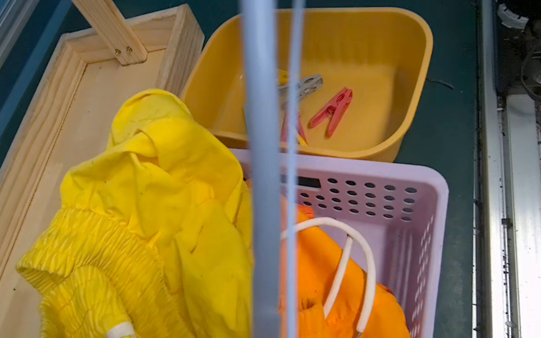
I need to know: is the point at [303, 208] nearer the camera than the point at [50, 243] is? Yes or no?
No.
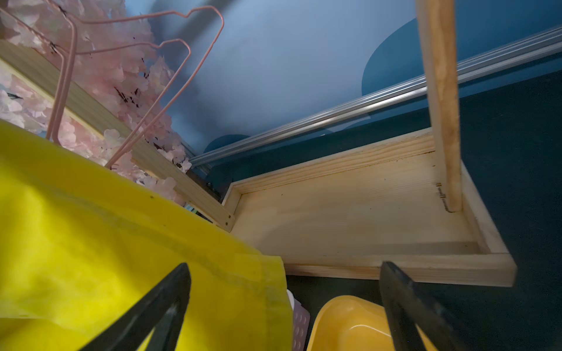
I need to know: is the point at [390, 222] nearer the camera than the point at [232, 178] is? Yes or no?
Yes.
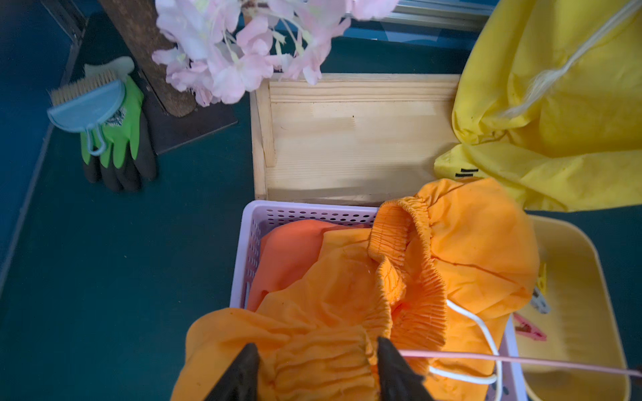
I need to know: is the point at [281, 356] nearer the camera than the point at [91, 124] is? Yes or no?
Yes.
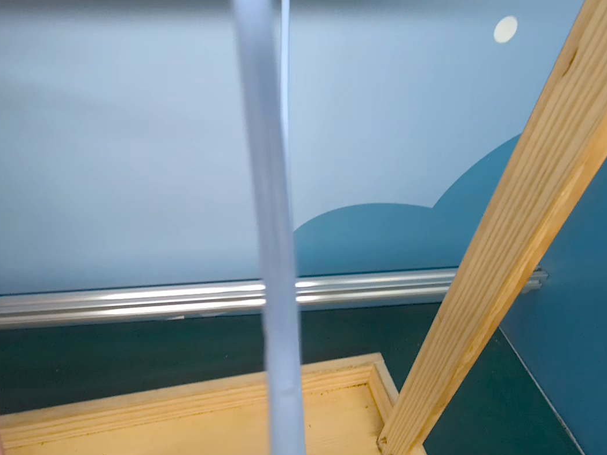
I need to know: is the point at [461, 372] nearer the camera than the point at [487, 105] is? Yes or no?
Yes.
